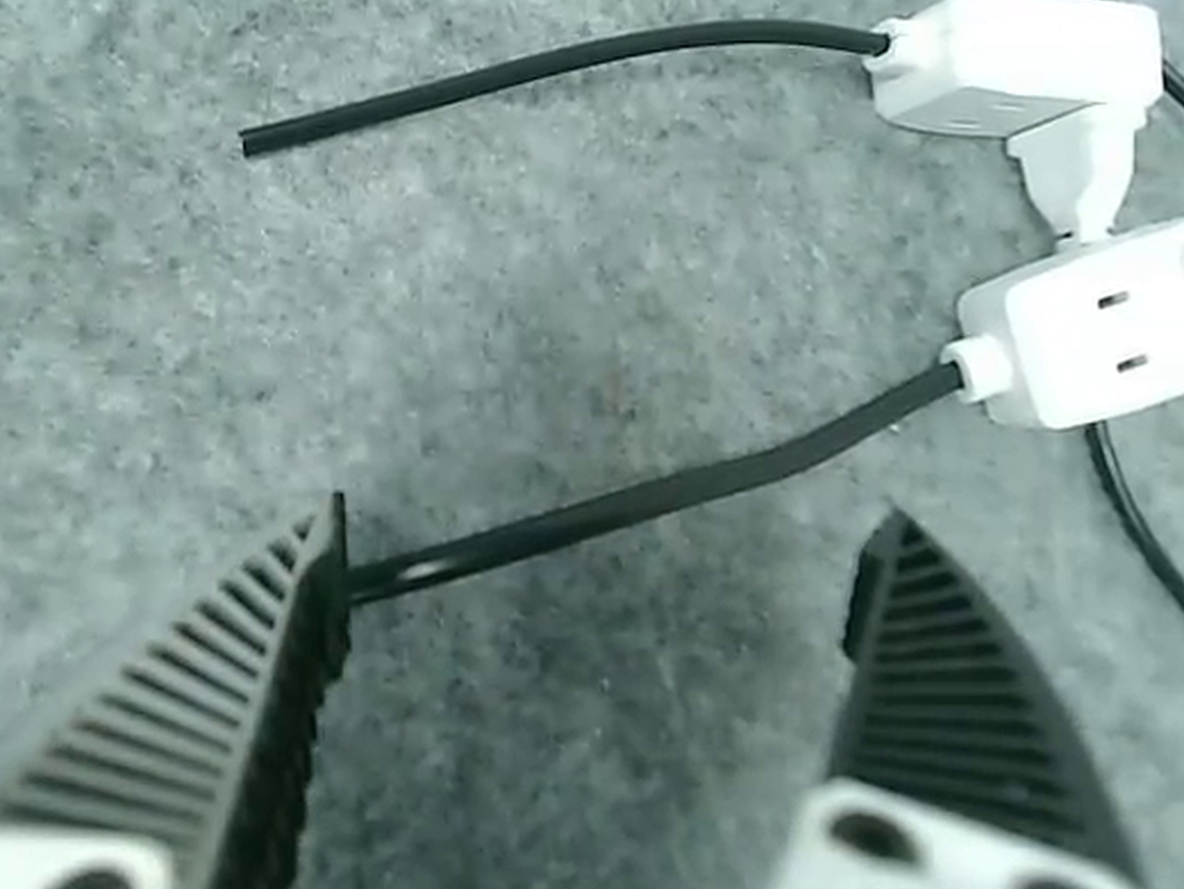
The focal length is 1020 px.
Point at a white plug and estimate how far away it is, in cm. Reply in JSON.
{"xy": [1076, 342], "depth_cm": 18.1}
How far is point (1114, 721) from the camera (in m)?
0.187
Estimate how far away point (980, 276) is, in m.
0.210
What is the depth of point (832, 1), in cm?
22.1
